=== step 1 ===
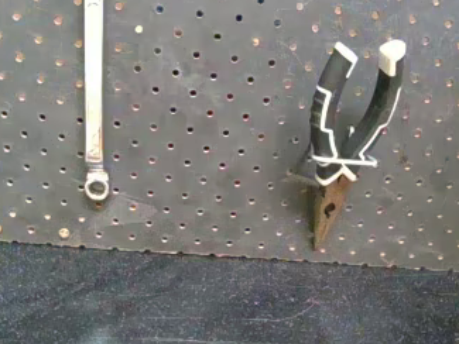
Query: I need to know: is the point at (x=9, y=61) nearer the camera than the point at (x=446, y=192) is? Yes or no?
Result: yes
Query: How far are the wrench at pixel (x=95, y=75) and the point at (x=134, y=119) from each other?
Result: Taking depth into account, the wrench at pixel (x=95, y=75) and the point at (x=134, y=119) are 4.0 cm apart.
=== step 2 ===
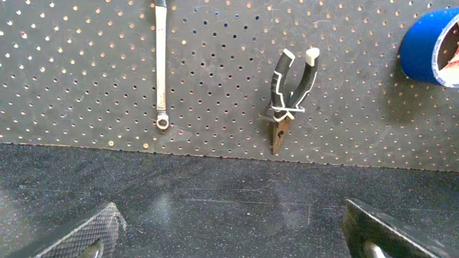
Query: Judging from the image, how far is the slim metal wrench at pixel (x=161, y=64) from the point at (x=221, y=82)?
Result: The estimated distance from the point at (x=221, y=82) to the slim metal wrench at pixel (x=161, y=64) is 8.4 cm.
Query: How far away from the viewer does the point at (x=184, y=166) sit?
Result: From the lens, the point at (x=184, y=166) is about 35.1 cm away.
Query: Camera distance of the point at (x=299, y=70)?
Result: Along the camera's viewing axis, the point at (x=299, y=70) is 31.9 cm out.
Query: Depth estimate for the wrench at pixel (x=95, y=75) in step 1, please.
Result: The wrench at pixel (x=95, y=75) in step 1 has a depth from the camera of 30.8 cm.
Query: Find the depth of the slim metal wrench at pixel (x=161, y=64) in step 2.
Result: The depth at the slim metal wrench at pixel (x=161, y=64) in step 2 is 30.5 cm.
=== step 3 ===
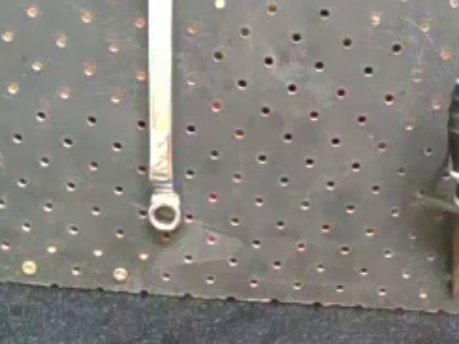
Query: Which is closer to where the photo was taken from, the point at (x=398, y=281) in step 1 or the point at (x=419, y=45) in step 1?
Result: Comparing how far the point at (x=398, y=281) in step 1 and the point at (x=419, y=45) in step 1 are from the camera, the nearer is the point at (x=419, y=45) in step 1.
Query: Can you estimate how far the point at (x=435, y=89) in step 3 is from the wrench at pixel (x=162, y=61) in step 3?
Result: Going straight from the wrench at pixel (x=162, y=61) in step 3 to the point at (x=435, y=89) in step 3 covers 14.1 cm.
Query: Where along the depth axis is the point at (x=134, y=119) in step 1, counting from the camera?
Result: From where the picture was taken, the point at (x=134, y=119) in step 1 is about 32.7 cm away.
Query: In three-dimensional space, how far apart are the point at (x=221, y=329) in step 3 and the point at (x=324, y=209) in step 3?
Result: Measured in 3D, the distance from the point at (x=221, y=329) in step 3 to the point at (x=324, y=209) in step 3 is 9.1 cm.
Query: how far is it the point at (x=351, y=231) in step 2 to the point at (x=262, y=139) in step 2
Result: The distance from the point at (x=351, y=231) in step 2 to the point at (x=262, y=139) in step 2 is 27.8 cm.
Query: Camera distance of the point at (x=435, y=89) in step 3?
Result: The range from the camera to the point at (x=435, y=89) in step 3 is 31.4 cm.
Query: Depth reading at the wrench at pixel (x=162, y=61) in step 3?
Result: The wrench at pixel (x=162, y=61) in step 3 is at a depth of 32.1 cm.
